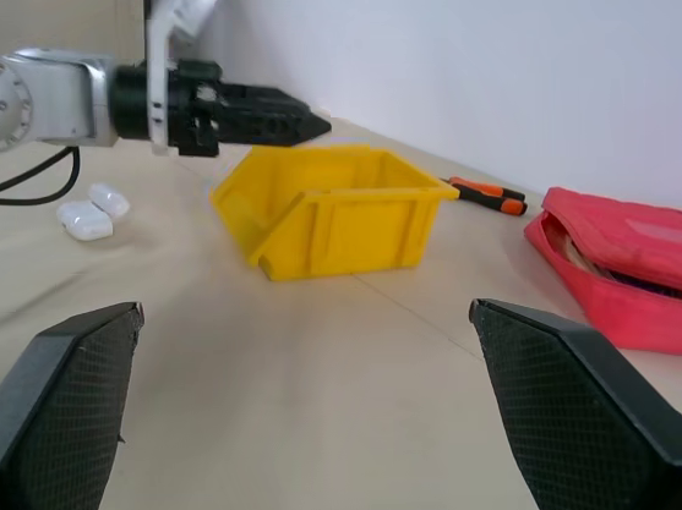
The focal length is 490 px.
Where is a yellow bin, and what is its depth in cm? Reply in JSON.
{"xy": [317, 210], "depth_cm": 38.7}
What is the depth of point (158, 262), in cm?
42.5
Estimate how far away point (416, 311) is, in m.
0.406
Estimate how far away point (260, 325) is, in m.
0.362
